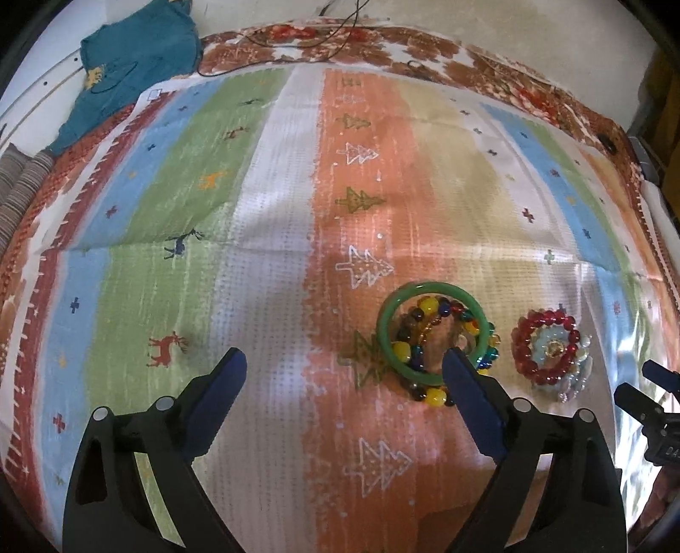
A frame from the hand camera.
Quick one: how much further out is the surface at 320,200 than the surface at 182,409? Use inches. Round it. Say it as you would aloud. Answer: Six inches
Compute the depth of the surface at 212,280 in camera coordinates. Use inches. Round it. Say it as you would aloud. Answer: Seven inches
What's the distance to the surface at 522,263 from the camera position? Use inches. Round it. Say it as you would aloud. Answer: Eight inches
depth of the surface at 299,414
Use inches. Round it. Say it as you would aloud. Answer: Five inches
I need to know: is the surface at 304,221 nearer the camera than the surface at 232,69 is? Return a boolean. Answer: True
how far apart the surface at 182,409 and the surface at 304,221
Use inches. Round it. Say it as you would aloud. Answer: Six inches
